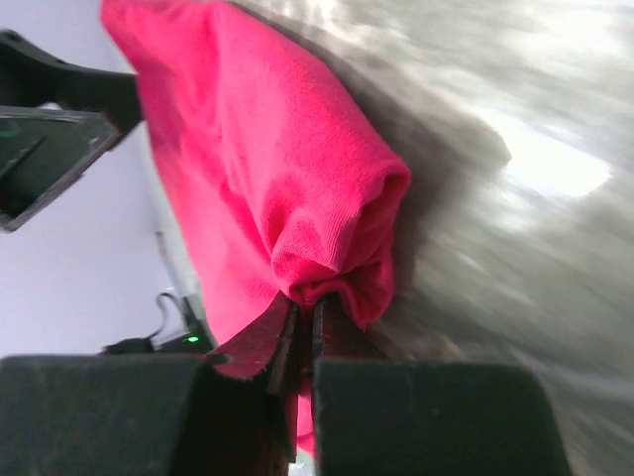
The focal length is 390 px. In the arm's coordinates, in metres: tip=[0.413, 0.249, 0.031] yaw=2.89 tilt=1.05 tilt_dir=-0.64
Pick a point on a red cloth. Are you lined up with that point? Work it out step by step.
Red cloth: at (284, 185)
Going straight down, the gripper lands at: (342, 272)
Gap right in the image ≈ 0.006 m (as if seen from straight overhead; perspective puts the point's pixel left of the landing spot)
Gap up in the image ≈ 0.046 m
Image right, in the arm's axes = (cos(yaw), sin(yaw)) = (cos(2.89), sin(2.89)) = (-0.969, 0.249)
Image up, in the arm's axes = (-sin(yaw), cos(yaw)) = (-0.249, -0.969)
Move = gap right · image right + gap up · image up = 0.006 · (-0.969, 0.249) + 0.046 · (-0.249, -0.969) = (-0.017, -0.043) m
Target = tip + move = (0.413, 0.249) + (-0.017, -0.043) = (0.396, 0.206) m
Length of the move = √((-0.017)² + (-0.043)²) = 0.046 m
Lined up (within 0.02 m)? 0.046 ≥ 0.02, so no
